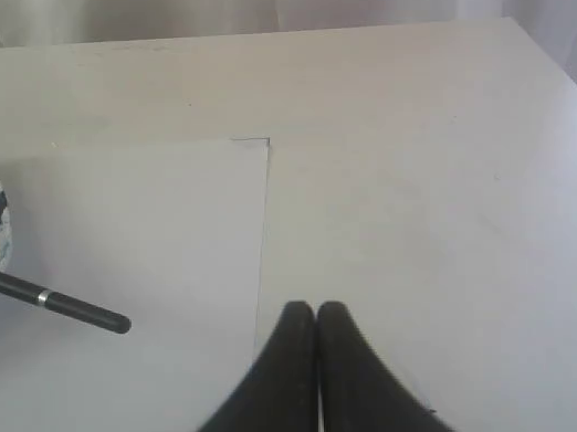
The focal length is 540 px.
(1) From this vantage point, how far off is the brush at (62,303)? Tell me briefly.
Solution: Maybe 27.8 cm.
(2) How far back from the lens is pixel (377,249)? Tell me briefly.
Solution: That's 36.7 cm.
(3) Let me know whether the paper at (140,223) is farther from the camera than 25 cm. Write 1 for yes and 0 for no.
Solution: 1
(4) Compute the depth of pixel (574,287) in camera coordinates. Tell me briefly.
Solution: Somewhere near 32.9 cm.
(5) Camera distance of pixel (430,385)? Tell me briefly.
Solution: Its depth is about 28.5 cm.
(6) I want to know how far pixel (412,401) is from the camera. Tell me briefly.
Solution: Around 8.0 cm.
(7) Give the depth of pixel (93,330) relative to the camera. Tell me briefly.
Solution: Maybe 33.1 cm.
(8) What is the depth value of pixel (58,38)? Tell me briefly.
Solution: The depth is 79.6 cm.
